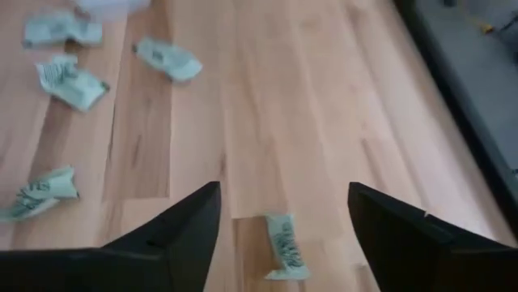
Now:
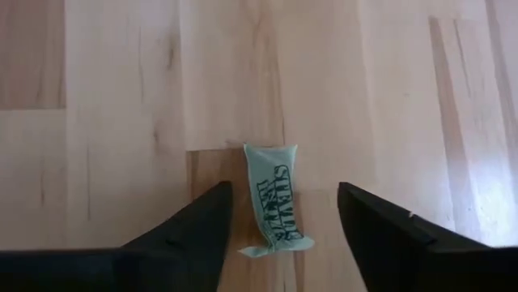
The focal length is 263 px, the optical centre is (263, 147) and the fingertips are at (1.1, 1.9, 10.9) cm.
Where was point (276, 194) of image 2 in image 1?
[284, 238]
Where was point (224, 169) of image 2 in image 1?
[254, 230]
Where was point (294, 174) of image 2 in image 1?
[294, 231]
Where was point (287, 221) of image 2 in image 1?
[294, 253]
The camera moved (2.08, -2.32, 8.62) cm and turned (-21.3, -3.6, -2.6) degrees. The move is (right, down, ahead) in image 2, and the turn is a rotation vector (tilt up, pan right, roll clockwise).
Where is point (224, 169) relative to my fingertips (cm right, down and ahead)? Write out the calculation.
Match in image 1: (254, 230)
Lens distortion: small
With the camera's turn undone = (254, 230) rotated by (21.3, 3.6, 2.6) degrees = (269, 129)
Disparity in x = 269 − 224 = 45 px
Pixels from centre = 269 − 263 = 6 px
Depth = (focal length × move right − pixels from centre × move ahead) ÷ disparity = (263 × 2.08 − 6 × 8.62) ÷ 45 = (547.04 − 51.72) ÷ 45 = 495.32 ÷ 45 = 11.0 cm
Right of the camera = (x − centre x) × depth ÷ focal length = (224 − 263) × 11.0 ÷ 263 = -1.6 cm
Down from the camera = (y − centre y) × depth ÷ focal length = (169 − 147) × 11.0 ÷ 263 = 0.9 cm
Offset = (right, down, depth) − fingertips = (-1.6, 0.9, 11.0) − (1.1, 1.9, 10.9) = (-2.7, -1.0, 0.1) cm
Between the fingers? maybe
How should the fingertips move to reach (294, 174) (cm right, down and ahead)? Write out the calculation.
Match in image 1: (294, 231)
Lens distortion: small
With the camera's turn undone = (294, 231) rotated by (21.3, 3.6, 2.6) degrees = (308, 132)
Disparity in y = 132 − 174 = -42 px
Pixels from centre = 132 − 147 = -15 px
Depth = (focal length × move down − pixels from centre × move ahead) ÷ disparity = (263 × (-2.32) − (-15) × 8.62) ÷ (-42) = (-610.16 − (-129.3)) ÷ (-42) = -480.86 ÷ (-42) = 11.4 cm
Right of the camera = (x − centre x) × depth ÷ focal length = (294 − 263) × 11.4 ÷ 263 = 1.3 cm
Down from the camera = (y − centre y) × depth ÷ focal length = (174 − 147) × 11.4 ÷ 263 = 1.2 cm
Offset = (right, down, depth) − fingertips = (1.3, 1.2, 11.4) − (1.1, 1.9, 10.9) = (0.2, -0.7, 0.5) cm
Between the fingers? maybe
